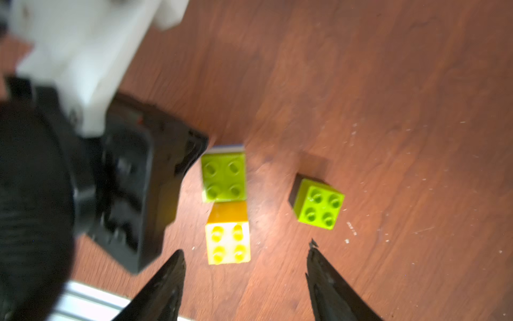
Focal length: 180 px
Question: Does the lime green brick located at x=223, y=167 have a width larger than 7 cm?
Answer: no

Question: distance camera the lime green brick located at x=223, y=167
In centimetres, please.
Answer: Roughly 12.8 cm.

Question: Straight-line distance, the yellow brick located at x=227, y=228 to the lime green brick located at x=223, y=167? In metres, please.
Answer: I'd say 0.040 m.

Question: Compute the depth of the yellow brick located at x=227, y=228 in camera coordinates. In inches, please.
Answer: 5.1 in or so.

